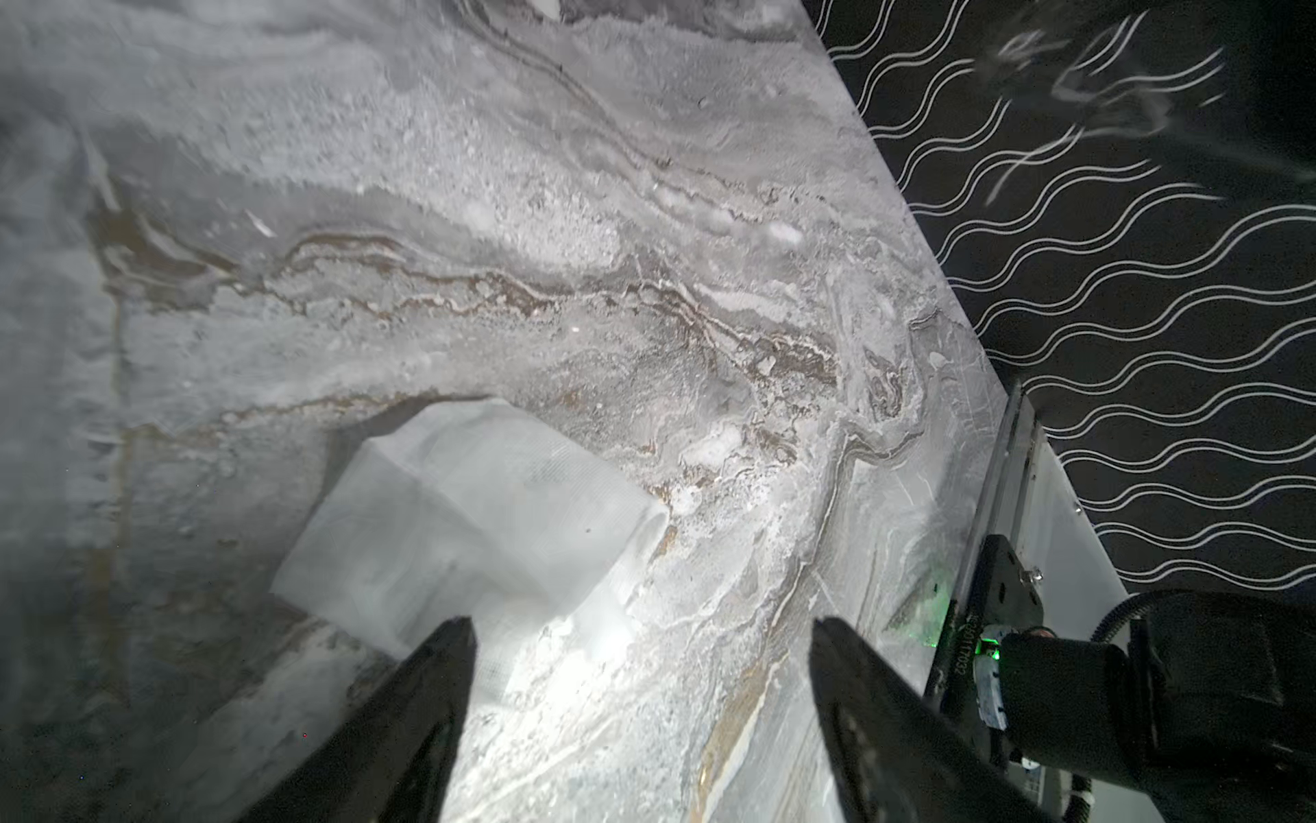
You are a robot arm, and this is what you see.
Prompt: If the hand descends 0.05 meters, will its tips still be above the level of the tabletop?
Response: Yep

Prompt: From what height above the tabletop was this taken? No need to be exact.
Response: About 0.15 meters

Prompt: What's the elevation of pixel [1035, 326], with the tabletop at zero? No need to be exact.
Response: About 0.03 meters

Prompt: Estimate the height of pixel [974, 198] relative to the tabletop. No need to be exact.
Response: About 0.03 meters

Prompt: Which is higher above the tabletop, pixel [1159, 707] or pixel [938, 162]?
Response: Pixel [1159, 707]

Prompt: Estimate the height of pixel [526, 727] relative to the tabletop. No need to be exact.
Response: About 0.00 meters

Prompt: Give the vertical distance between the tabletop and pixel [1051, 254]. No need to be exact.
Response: About 0.06 meters

